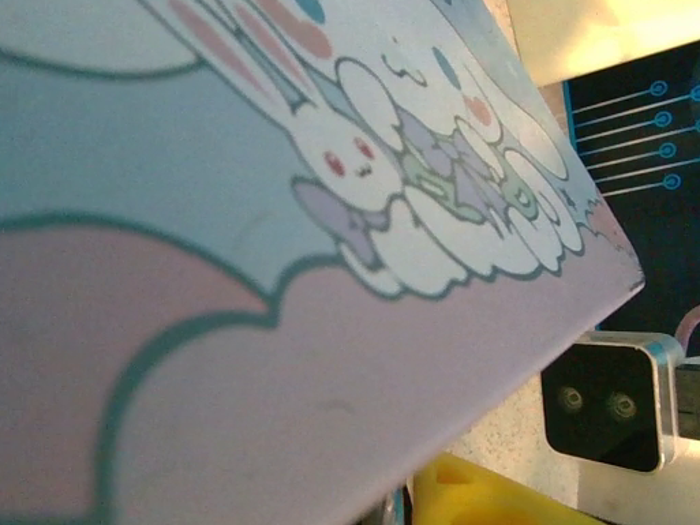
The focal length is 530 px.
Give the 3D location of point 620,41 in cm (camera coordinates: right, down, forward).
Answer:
(22.1, -18.0, 43.1)

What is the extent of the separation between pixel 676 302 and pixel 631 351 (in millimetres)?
510

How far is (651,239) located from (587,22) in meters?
0.29

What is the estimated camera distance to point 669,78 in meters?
0.60

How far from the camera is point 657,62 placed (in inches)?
24.04

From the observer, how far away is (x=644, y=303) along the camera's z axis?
60.6 centimetres

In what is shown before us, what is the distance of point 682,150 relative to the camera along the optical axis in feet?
1.94

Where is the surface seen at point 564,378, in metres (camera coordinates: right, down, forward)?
(0.074, 0.040, 0.179)

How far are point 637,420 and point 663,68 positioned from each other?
58.9 cm

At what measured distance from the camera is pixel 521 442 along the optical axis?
35.2cm

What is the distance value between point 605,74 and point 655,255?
9.04 inches

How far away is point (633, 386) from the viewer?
16.2 centimetres

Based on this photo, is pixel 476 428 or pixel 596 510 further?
pixel 476 428

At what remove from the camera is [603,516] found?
17.8cm

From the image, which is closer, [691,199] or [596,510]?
[596,510]

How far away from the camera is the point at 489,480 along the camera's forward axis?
0.247 feet

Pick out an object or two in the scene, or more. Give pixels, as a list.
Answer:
- pale blue cartoon tin [203,233]
